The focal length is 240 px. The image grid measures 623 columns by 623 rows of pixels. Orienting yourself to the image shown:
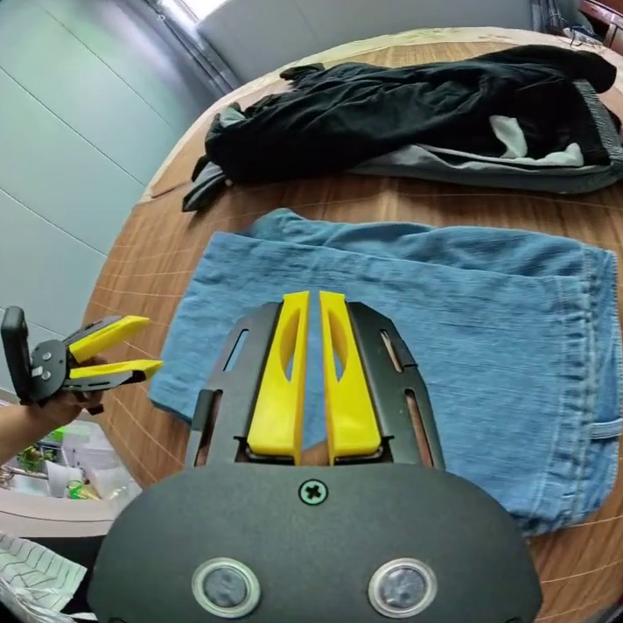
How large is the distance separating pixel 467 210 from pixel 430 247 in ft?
0.360

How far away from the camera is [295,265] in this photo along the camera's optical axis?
13.60 inches

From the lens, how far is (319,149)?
1.249 ft

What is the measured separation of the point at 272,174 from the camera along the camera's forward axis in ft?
1.574

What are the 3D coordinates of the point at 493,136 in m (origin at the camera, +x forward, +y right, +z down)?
(0.253, 0.283, -0.273)

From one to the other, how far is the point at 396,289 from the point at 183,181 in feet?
3.121

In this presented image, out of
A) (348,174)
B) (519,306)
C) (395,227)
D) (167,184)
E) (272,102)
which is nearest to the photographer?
(519,306)

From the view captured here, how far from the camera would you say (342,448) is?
0.060 meters

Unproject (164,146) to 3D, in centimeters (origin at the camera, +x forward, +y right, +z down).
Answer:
(158.5, -127.2, -139.9)

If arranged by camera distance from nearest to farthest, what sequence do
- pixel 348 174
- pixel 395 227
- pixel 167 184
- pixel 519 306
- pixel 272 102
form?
pixel 519 306 → pixel 395 227 → pixel 348 174 → pixel 272 102 → pixel 167 184

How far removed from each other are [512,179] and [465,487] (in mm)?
396

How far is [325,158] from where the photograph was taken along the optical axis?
39.5 centimetres

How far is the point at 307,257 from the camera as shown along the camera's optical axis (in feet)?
1.116

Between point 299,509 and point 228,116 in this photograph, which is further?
point 228,116

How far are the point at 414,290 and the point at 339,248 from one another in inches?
4.76

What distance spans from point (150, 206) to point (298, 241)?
3.153ft

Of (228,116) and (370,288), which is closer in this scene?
(370,288)

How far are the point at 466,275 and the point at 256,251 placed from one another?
12.07 inches

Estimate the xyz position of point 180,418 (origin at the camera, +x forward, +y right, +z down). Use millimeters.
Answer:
(390, -242, 198)

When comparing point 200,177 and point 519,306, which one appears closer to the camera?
point 519,306

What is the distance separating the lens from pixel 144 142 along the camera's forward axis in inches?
56.43

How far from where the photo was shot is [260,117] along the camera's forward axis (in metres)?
0.368

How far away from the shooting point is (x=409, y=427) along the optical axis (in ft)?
0.206
